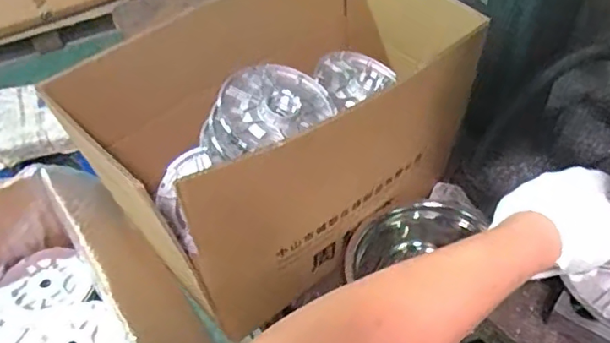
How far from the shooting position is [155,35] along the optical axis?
2.361 feet

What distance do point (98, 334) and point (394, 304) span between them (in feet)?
1.892

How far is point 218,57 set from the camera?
31.55 inches

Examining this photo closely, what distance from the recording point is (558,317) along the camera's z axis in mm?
390

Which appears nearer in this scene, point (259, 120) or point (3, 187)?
point (259, 120)

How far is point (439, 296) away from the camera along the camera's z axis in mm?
337

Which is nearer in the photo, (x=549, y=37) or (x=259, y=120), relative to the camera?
(x=259, y=120)

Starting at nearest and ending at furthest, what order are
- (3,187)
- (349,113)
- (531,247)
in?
1. (531,247)
2. (349,113)
3. (3,187)

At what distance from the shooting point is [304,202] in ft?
2.177

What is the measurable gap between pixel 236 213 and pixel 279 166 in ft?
0.238

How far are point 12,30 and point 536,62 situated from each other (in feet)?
6.553

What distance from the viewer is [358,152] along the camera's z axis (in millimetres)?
671

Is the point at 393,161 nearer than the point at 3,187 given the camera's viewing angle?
Yes

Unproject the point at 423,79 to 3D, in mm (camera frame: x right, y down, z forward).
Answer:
(142, -106, 655)

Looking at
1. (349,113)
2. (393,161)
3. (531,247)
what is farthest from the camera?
(393,161)

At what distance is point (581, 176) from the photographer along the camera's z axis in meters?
0.423

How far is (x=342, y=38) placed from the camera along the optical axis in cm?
89.3

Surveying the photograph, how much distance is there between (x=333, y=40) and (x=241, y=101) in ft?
0.961

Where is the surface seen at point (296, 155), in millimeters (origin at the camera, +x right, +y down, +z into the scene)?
(-7, -15, 599)

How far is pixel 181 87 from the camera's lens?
79.3 cm

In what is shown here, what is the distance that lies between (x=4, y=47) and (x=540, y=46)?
6.753ft

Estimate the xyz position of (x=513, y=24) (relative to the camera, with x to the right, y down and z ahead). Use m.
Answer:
(0.307, -0.214, 0.811)

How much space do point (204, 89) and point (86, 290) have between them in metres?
0.337
